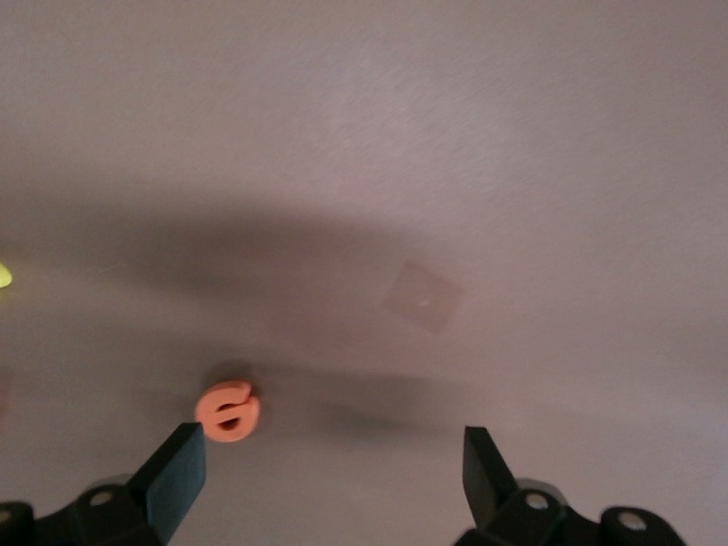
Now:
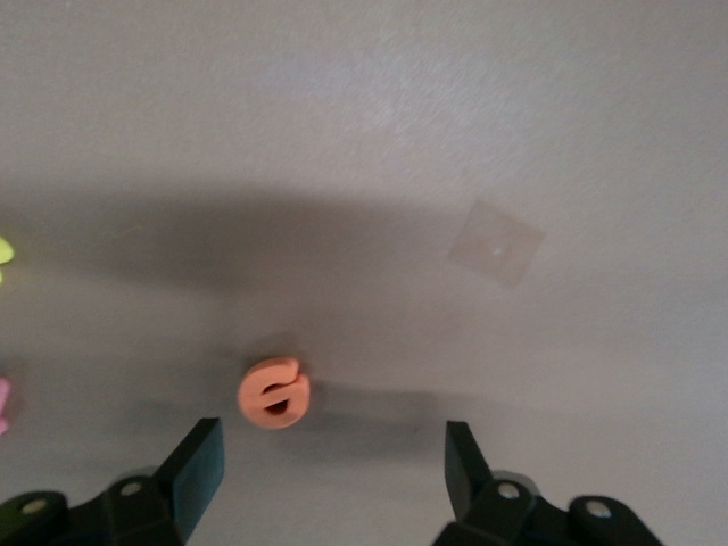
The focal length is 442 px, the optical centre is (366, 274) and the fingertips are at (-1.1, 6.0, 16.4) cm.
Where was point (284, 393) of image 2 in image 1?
[236, 412]
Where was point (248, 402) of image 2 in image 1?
[204, 417]
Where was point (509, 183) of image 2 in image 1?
[435, 248]
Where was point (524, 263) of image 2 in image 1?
[447, 313]
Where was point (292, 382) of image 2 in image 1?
[243, 403]
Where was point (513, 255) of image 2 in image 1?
[437, 307]
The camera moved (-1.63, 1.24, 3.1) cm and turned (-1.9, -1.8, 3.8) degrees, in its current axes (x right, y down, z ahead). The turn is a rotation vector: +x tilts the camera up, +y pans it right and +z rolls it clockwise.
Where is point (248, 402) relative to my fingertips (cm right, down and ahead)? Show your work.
In image 1: (204, 417)
Lens distortion: small
Corrected for the turn = (204, 417) rotated by (1.9, 1.8, -3.8) degrees = (230, 409)
Disparity in x = 230 - 248 = -18 px
Pixels from centre = 230 - 366 = -136 px
Depth = (focal length * move right - pixels from centre * move ahead) / disparity = (442 * (-1.63) - (-136) * 3.1) / (-18) = (-720.46 - (-421.6)) / (-18) = -298.86 / (-18) = 16.6 cm
Right of the camera = (x - centre x) * depth / focal length = (248 - 366) * 16.6 / 442 = -4.4 cm
Down from the camera = (y - centre y) * depth / focal length = (402 - 274) * 16.6 / 442 = 4.8 cm
From the fingertips = (right, down, depth) - fingertips = (-4.4, 4.8, 16.6) - (-1.1, 6.0, 16.4) = (-3.3, -1.2, 0.2) cm
If I closed now, would that point be between the fingertips? maybe
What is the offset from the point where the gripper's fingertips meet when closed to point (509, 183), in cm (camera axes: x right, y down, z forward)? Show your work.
In image 1: (435, 248)
Lens distortion: small
Corrected for the turn = (435, 248) rotated by (1.9, 1.8, -3.8) degrees = (447, 228)
Disparity in x = 447 - 509 = -62 px
Pixels from centre = 447 - 366 = 81 px
Depth = (focal length * move right - pixels from centre * move ahead) / disparity = (442 * (-1.63) - 81 * 3.1) / (-62) = (-720.46 - 251.1) / (-62) = -971.56 / (-62) = 15.7 cm
Right of the camera = (x - centre x) * depth / focal length = (509 - 366) * 15.7 / 442 = 5.1 cm
Down from the camera = (y - centre y) * depth / focal length = (183 - 274) * 15.7 / 442 = -3.2 cm
From the fingertips = (right, down, depth) - fingertips = (5.1, -3.2, 15.7) - (-1.1, 6.0, 16.4) = (6.2, -9.2, -0.7) cm
If I closed now, would that point be between the fingertips? no
